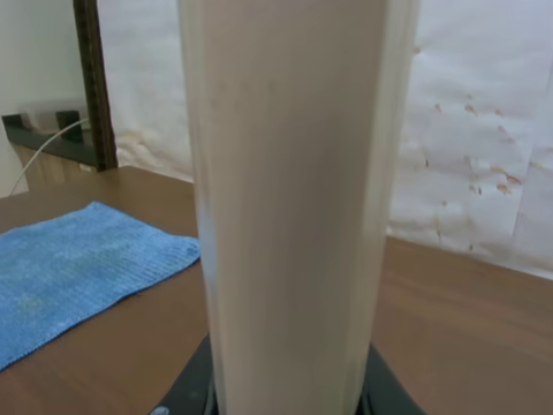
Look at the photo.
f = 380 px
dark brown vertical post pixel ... (x=95, y=81)
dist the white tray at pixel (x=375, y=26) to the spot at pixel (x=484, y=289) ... Not in view.
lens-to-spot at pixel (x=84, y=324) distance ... 37.8cm.
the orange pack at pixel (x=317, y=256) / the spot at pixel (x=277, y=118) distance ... Not in the image.
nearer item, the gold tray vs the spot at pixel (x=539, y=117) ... Not in frame.
